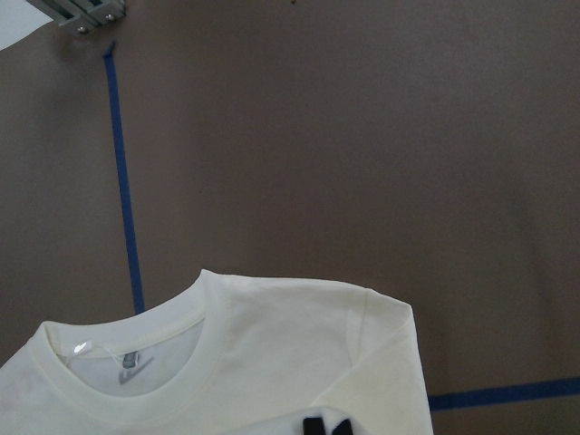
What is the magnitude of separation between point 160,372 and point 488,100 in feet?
1.07

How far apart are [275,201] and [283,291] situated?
0.07 meters

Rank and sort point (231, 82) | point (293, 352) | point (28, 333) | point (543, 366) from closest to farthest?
point (543, 366) → point (293, 352) → point (231, 82) → point (28, 333)

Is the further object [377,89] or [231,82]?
[231,82]

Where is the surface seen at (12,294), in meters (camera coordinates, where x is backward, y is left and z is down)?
(-0.403, 0.269, 0.076)

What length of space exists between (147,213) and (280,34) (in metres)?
0.19

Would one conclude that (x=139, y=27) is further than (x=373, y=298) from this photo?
Yes

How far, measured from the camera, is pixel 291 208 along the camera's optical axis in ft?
1.08

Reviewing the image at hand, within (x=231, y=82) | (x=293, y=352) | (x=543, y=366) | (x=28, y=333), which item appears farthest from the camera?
(x=28, y=333)

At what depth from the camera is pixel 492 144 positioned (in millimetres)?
291

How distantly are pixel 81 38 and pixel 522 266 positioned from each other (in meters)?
0.44

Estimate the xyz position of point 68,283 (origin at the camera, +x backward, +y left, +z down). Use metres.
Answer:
(-0.385, 0.205, 0.062)

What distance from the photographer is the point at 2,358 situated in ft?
1.30

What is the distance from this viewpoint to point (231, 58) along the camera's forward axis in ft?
1.19

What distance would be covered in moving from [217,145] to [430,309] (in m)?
0.21

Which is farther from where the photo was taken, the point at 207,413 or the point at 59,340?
the point at 59,340

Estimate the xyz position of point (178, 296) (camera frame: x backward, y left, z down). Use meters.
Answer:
(-0.348, 0.093, 0.067)

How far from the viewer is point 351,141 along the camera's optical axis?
322mm

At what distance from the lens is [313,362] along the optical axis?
0.31 m

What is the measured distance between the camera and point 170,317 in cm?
34.6

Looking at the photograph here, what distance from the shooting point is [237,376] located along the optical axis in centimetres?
32.0

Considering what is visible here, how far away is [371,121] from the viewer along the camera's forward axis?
1.047 feet

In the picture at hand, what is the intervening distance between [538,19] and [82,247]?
1.353ft
